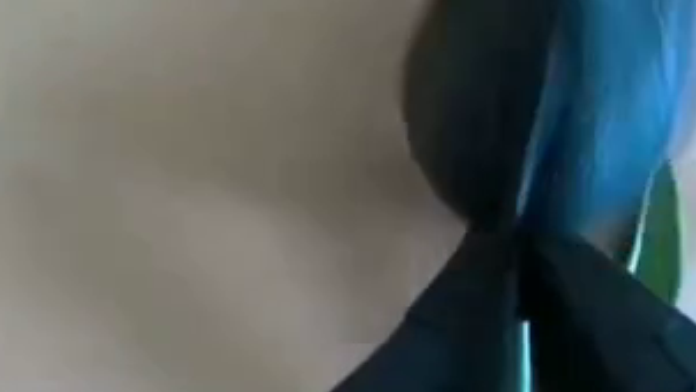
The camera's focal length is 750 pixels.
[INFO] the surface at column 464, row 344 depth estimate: 67 mm.
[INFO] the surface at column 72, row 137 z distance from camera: 122 mm.
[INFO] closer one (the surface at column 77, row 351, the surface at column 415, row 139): The surface at column 415, row 139.
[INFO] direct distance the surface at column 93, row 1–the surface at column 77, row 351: 59 mm.
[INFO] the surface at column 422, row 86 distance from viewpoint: 107 mm.
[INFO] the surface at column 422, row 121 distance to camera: 107 mm.
